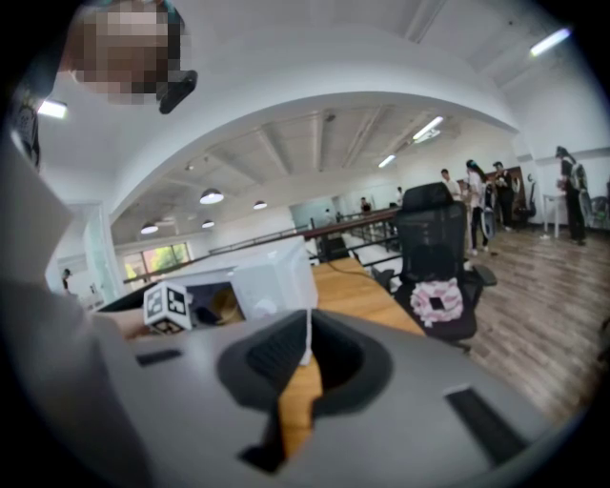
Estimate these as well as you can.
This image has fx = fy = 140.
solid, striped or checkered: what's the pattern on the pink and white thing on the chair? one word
Checkered

Looking at this photo, what's the depth of point x=269, y=222 (feet)?
17.7 ft

Estimate the camera's range to the spot at x=271, y=277. I need it in feet.
0.7 ft

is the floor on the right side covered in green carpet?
No, it's a brownish wood-look floor.

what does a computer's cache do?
It keeps recently or often used data close by so it can be read faster.

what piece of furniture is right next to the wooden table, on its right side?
a black office chair

